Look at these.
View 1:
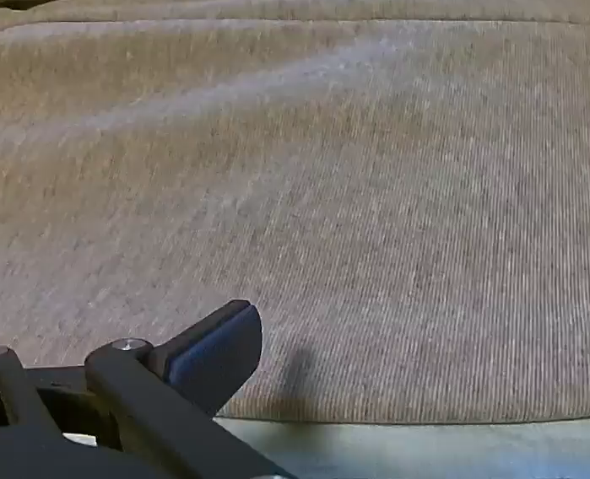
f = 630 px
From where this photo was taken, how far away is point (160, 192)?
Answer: 9.8 inches, roughly.
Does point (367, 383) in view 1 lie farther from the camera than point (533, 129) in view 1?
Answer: No.
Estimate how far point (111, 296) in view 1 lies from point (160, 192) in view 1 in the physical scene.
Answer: Best guess: 1.9 inches.
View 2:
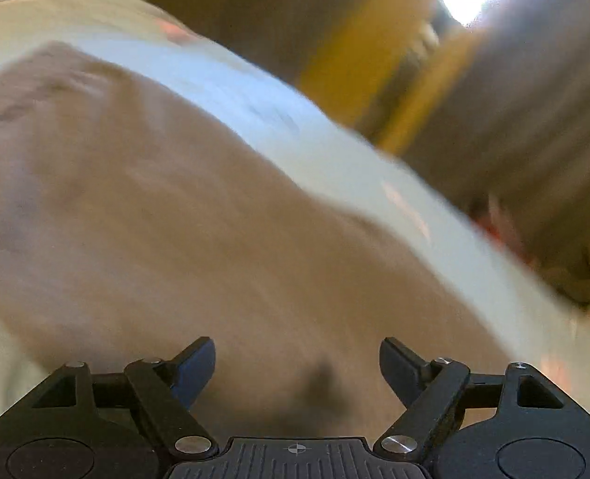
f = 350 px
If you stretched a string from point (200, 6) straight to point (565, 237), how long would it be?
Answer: Approximately 66.7 inches.
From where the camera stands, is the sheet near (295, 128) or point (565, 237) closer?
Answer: The sheet near (295, 128) is closer to the camera.
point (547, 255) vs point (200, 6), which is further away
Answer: Point (547, 255) is further.
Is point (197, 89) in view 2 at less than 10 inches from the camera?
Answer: No.
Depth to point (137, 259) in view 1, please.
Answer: Point (137, 259) in view 1 sits about 9.1 inches away.
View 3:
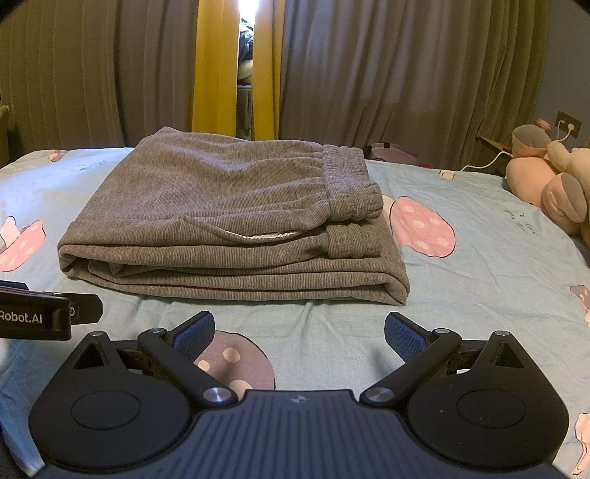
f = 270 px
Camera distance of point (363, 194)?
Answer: Estimated at 9.3 inches.
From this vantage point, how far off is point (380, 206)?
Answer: Maybe 9.5 inches.
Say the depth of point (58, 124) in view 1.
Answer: Close to 11.1 inches.
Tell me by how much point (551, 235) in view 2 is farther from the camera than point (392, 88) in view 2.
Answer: Around 11.3 inches, I think.
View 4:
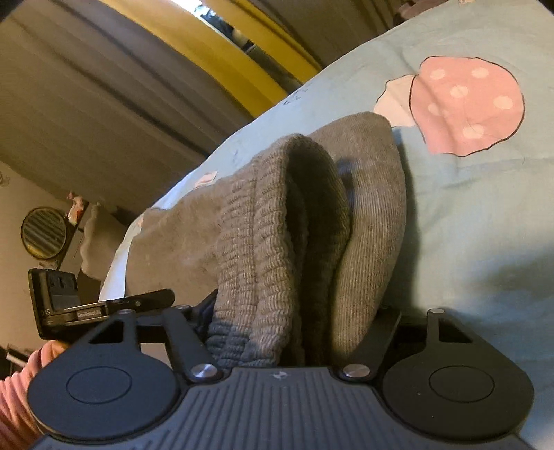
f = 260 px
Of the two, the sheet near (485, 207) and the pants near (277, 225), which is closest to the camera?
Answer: It looks like the pants is nearer.
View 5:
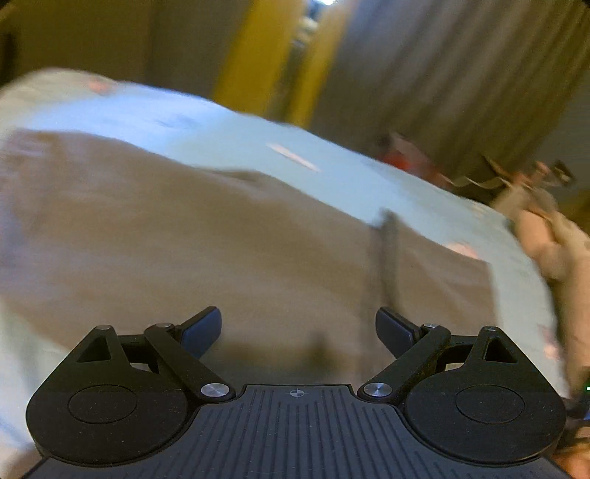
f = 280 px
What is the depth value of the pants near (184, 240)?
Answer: The depth is 9.0 inches.
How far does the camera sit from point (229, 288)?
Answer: 8.8 inches.
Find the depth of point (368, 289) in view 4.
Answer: Its depth is about 3.9 inches.
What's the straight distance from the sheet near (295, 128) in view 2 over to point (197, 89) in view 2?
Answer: 4.4 inches or so.
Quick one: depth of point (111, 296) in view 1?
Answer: 8.8 inches or so.
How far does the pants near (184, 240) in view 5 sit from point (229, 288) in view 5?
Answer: It comes to 2.3 inches.
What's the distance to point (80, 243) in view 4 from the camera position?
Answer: 61.5 inches, roughly.
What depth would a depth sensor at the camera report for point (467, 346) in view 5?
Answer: Roughly 3.1 inches.
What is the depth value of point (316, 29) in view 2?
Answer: 35.8 inches from the camera.
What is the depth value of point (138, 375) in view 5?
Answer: The depth is 2.4 inches.
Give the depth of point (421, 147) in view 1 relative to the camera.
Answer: The camera is 9.5 inches from point (421, 147) in view 1.
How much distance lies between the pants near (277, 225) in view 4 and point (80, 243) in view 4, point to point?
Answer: approx 84.1 inches
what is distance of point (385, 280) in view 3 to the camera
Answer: Approximately 9.0 inches.
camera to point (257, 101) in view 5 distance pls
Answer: 39.6 inches or so.
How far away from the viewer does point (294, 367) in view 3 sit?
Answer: 7.4 inches or so.
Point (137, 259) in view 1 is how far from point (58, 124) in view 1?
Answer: Estimated: 3.7 inches.
